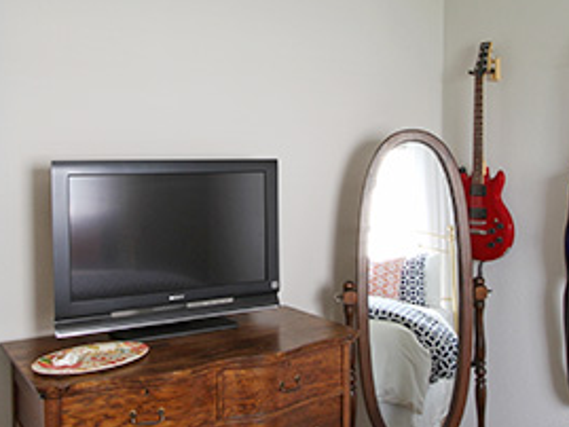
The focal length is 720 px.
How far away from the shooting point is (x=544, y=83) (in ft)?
9.60

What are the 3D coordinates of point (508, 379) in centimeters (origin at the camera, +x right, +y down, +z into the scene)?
(99, 73, 314)

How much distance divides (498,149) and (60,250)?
6.29 ft

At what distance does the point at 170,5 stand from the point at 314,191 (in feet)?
3.12

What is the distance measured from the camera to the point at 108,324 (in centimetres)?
233

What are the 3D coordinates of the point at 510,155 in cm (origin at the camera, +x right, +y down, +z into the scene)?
(99, -25, 309)

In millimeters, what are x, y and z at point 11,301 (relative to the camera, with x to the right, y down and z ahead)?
(-895, 289, 2384)

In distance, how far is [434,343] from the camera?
3.03 m

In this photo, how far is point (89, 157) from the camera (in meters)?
2.49

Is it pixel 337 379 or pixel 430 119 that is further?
pixel 430 119

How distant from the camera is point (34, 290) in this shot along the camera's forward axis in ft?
7.96

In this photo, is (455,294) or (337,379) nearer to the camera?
(337,379)

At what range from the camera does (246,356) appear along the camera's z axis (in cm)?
223

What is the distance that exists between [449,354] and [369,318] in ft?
1.32

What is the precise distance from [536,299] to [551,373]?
1.02 ft

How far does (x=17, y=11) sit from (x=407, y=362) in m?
2.01

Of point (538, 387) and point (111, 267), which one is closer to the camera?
point (111, 267)

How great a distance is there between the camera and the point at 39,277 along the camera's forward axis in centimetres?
243

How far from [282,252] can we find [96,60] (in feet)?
3.44

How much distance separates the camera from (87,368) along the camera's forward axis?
6.72 feet

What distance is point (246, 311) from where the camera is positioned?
273 cm
